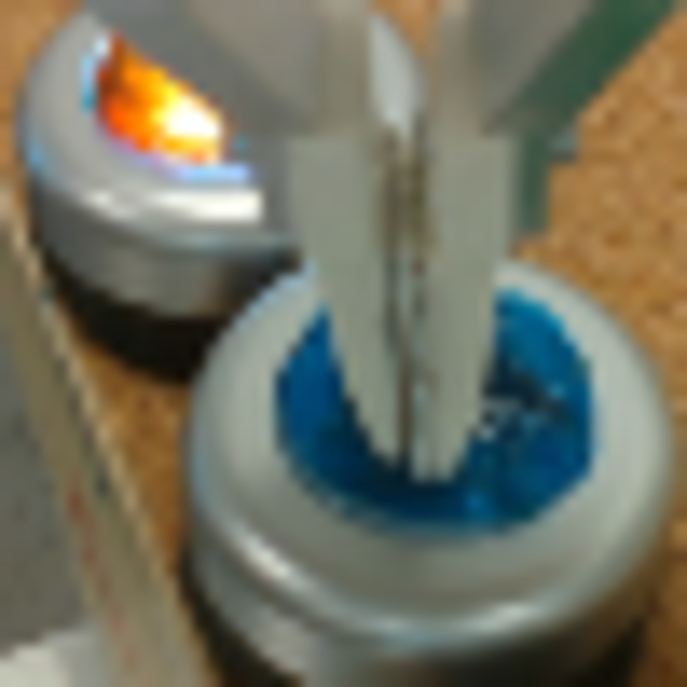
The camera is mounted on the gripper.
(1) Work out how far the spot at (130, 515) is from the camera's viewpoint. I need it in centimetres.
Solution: ~23.7 centimetres
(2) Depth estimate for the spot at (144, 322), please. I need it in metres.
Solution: ~0.240 metres
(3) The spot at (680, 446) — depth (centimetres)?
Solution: ~19.4 centimetres
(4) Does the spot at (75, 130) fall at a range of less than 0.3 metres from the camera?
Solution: yep
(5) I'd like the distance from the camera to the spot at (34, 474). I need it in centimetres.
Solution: ~144.5 centimetres
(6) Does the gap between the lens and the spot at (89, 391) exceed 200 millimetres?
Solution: yep
